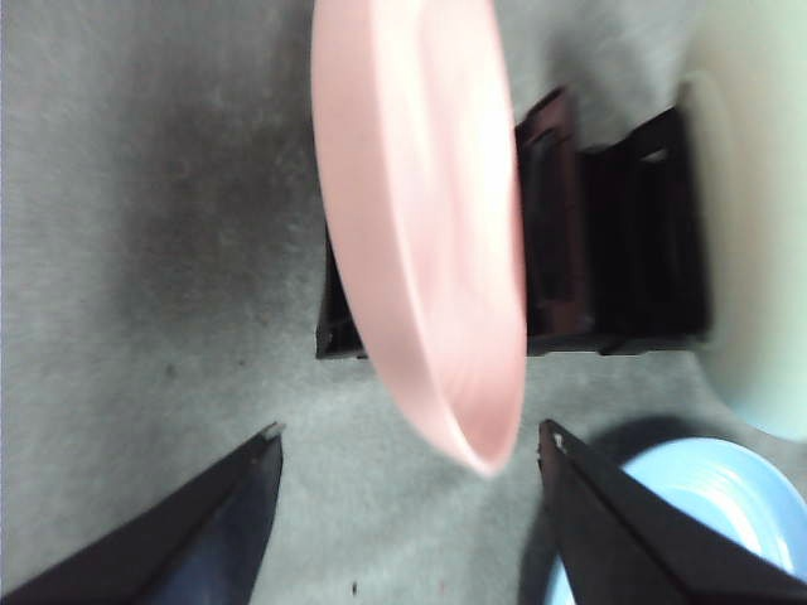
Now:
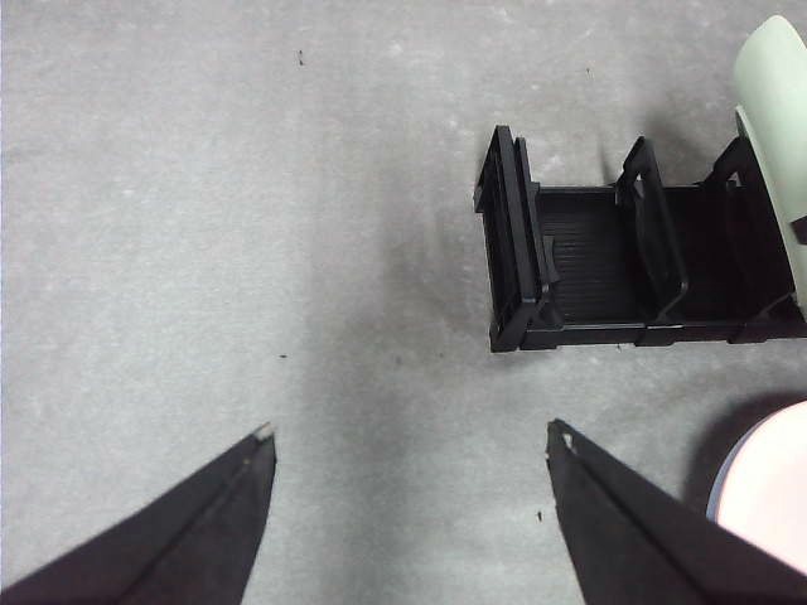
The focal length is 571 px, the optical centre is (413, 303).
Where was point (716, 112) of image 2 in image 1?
[633, 44]
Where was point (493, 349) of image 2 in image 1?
[319, 356]
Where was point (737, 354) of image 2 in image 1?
[605, 368]
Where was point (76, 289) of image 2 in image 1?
out of view
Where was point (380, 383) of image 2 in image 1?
[136, 408]
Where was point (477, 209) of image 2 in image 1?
hidden
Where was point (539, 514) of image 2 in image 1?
[353, 586]
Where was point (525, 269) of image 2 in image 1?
hidden
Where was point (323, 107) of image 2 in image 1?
out of view
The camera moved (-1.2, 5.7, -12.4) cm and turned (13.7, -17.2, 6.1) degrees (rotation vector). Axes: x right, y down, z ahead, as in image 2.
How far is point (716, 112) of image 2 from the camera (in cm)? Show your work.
In image 1: (633, 44)
Lens distortion: small
Corrected for the turn = (633, 44) rotated by (-13.7, 17.2, -6.1) degrees = (805, 135)
Parallax in x = 805 - 716 = 89 px
Pixels from centre = 805 - 413 = 392 px
Depth = (focal length * move right - pixels from centre * move ahead) / parallax = (571 * (-1.2) - 392 * (-12.4)) / 89 = (-685.2 - (-4860.8)) / 89 = 4175.6 / 89 = 46.9 cm
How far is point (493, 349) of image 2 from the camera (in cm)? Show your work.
In image 1: (319, 356)
Lens distortion: small
Corrected for the turn = (319, 356) rotated by (-13.7, 17.2, -6.1) degrees = (506, 501)
Parallax in y = 501 - 349 = 152 px
Pixels from centre = 501 - 303 = 198 px
Depth = (focal length * move down - pixels from centre * move ahead) / parallax = (571 * 5.7 - 198 * (-12.4)) / 152 = (3254.7 - (-2455.2)) / 152 = 5709.9 / 152 = 37.6 cm
